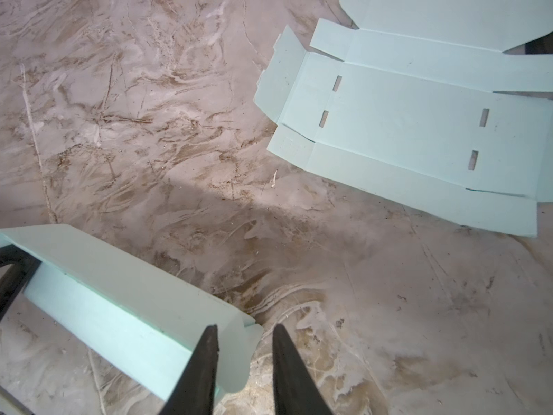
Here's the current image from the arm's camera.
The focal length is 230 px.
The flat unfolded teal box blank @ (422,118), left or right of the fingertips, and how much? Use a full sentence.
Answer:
The side-to-side move that centers the gripper on the flat unfolded teal box blank @ (422,118) is 18.5 cm to the right.
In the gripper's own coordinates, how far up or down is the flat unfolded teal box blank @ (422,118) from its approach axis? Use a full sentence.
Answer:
The up/down offset of the flat unfolded teal box blank @ (422,118) from the tool axis, in gripper coordinates, is 5.4 cm up.
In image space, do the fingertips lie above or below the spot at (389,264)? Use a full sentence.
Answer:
The fingertips appear below the spot at (389,264) in the photo.
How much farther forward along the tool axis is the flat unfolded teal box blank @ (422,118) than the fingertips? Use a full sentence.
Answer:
Moving straight along its axis, the tool tip reaches the level of the flat unfolded teal box blank @ (422,118) after 18.7 cm.
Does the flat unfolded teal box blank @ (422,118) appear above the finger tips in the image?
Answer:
Yes.
